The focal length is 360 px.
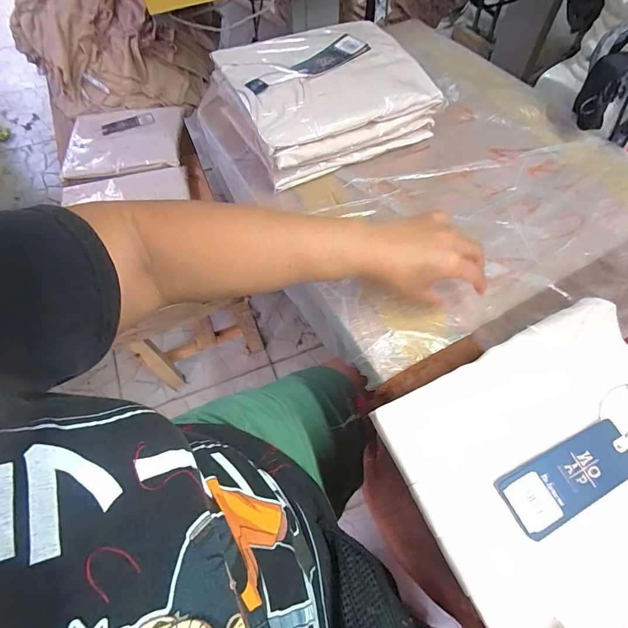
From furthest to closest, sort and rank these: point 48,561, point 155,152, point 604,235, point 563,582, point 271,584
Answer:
point 155,152, point 604,235, point 563,582, point 271,584, point 48,561

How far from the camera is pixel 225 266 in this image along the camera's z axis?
0.284 meters

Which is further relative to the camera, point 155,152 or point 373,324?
point 155,152

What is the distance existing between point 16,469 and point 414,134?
1.875 feet

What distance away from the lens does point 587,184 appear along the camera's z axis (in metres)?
0.483

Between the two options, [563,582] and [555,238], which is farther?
[555,238]

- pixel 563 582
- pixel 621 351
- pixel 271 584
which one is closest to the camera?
pixel 271 584

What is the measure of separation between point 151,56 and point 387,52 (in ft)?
2.146

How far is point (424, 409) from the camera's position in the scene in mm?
330

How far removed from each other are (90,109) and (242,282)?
3.052ft

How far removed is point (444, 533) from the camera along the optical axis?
27.9 cm

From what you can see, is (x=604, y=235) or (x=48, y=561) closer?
(x=48, y=561)

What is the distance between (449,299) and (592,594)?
0.265 metres

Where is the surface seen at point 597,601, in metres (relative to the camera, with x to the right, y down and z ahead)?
(0.202, 0.204, 0.258)

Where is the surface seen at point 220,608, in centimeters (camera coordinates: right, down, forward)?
(-4.3, 13.7, 16.8)

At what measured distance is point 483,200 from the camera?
1.583ft

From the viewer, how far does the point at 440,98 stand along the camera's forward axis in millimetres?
491

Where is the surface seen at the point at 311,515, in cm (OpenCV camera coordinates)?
(-0.2, 18.4, 33.1)

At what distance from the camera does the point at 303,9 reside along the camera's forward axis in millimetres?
884

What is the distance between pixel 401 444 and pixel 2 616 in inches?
10.34

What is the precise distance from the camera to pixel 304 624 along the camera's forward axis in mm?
231

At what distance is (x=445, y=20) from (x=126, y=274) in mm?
2309

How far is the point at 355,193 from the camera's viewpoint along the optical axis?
0.494 metres
